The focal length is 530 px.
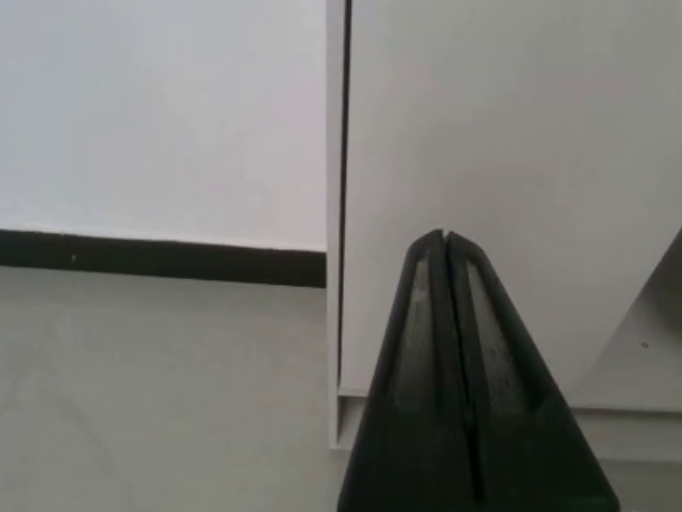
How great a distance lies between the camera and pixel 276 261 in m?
0.66

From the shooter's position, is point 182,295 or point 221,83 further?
point 182,295

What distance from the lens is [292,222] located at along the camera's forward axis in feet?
2.06

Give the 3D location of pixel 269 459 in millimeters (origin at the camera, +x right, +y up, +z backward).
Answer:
(-72, -208, -541)

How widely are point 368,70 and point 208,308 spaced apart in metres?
0.47

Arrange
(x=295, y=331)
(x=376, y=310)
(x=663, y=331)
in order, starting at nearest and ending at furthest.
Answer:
(x=376, y=310), (x=663, y=331), (x=295, y=331)

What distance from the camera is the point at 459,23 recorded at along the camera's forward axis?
0.772 ft

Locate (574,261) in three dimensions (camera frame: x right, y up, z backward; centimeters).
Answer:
(15.3, -0.4, -33.1)

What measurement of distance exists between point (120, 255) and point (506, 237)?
1.659 ft

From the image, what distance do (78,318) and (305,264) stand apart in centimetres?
27.1

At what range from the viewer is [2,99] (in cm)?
55.8

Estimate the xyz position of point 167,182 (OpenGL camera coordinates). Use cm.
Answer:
(-18.9, 8.0, -60.5)

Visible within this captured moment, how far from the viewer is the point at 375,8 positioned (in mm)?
234

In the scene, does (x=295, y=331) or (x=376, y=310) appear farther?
(x=295, y=331)

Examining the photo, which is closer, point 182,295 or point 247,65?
point 247,65

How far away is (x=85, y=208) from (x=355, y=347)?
0.40m

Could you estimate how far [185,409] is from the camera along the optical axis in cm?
57.8

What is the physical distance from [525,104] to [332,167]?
107 mm

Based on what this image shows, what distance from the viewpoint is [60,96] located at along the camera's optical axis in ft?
1.80

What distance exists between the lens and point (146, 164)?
592 mm

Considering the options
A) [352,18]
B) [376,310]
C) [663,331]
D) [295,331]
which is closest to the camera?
[352,18]

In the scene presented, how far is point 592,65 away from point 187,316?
0.53m

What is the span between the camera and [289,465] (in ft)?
1.76
